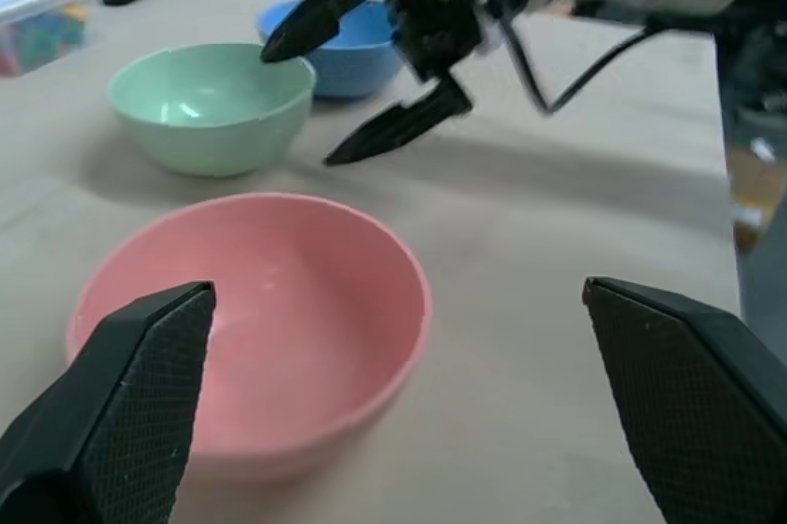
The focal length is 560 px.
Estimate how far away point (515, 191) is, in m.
0.36
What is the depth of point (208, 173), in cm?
36.7
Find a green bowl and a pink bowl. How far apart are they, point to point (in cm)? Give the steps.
Green bowl: at (213, 112), depth ≈ 43.2 cm
Pink bowl: at (323, 317), depth ≈ 27.0 cm
Gap across the image ≈ 16.7 cm
Depth gap = 43.2 - 27.0 = 16.2 cm
Total distance = √(gap across the image² + depth gap²) = √(16.7² + 16.2²) = 23.3 cm
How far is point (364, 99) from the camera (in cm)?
46.2
